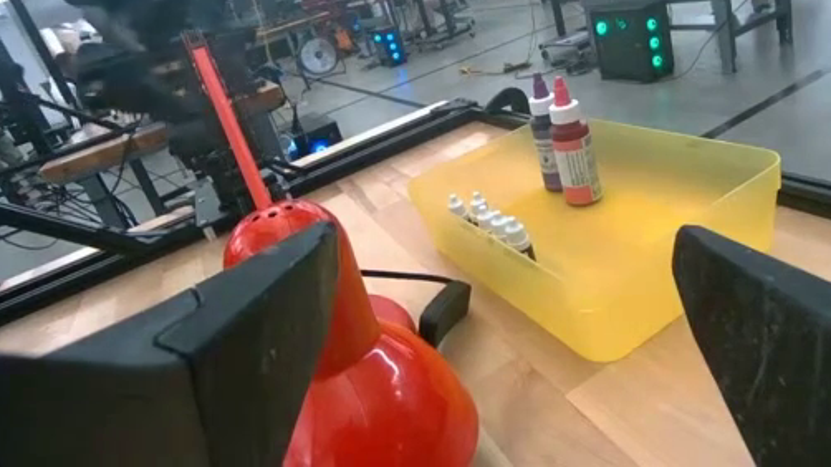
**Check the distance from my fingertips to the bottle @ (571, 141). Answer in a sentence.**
The separation between the fingertips and the bottle @ (571, 141) measures 386 millimeters.

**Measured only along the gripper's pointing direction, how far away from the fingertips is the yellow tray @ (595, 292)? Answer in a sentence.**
To be level with the yellow tray @ (595, 292), the gripper must still advance 160 millimeters.

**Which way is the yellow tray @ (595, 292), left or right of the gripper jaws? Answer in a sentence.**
To bring the tool in line with the yellow tray @ (595, 292), nudge it right.

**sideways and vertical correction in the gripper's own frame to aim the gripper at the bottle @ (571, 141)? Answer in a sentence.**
Move the gripper 91 millimeters to the right and 89 millimeters down.

